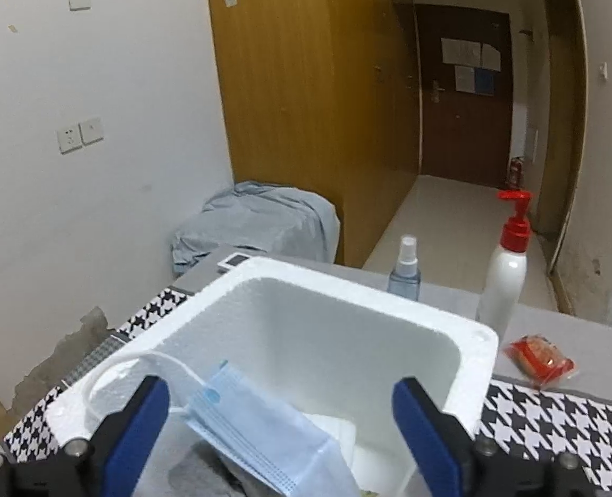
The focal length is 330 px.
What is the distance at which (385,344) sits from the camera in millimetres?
178

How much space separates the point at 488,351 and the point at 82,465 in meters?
0.170

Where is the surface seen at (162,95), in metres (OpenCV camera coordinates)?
(-0.561, -0.644, 1.132)

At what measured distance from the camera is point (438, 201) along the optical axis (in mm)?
2873

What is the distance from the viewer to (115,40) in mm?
865

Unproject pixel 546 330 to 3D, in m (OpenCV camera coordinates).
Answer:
(0.337, 0.098, 0.350)

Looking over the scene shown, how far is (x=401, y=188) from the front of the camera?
270.5 cm

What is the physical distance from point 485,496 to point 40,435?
430 millimetres

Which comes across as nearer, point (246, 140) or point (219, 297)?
point (219, 297)

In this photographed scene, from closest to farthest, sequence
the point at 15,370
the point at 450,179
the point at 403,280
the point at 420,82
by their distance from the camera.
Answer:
the point at 403,280, the point at 15,370, the point at 420,82, the point at 450,179

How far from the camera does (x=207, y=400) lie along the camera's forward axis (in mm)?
148

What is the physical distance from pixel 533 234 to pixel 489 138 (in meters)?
1.344

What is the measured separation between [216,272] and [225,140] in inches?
46.98

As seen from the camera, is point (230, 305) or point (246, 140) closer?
point (230, 305)

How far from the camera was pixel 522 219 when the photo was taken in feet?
0.803

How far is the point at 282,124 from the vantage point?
1393 millimetres

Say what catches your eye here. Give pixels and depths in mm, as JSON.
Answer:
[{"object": "red packet", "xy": [540, 359], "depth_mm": 286}, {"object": "red-capped pump bottle", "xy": [505, 276], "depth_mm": 250}, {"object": "spray bottle", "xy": [405, 268], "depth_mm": 329}, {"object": "blue face mask", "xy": [279, 441], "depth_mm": 163}, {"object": "white foam box", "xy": [479, 351], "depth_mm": 140}]

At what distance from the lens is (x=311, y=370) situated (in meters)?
0.225
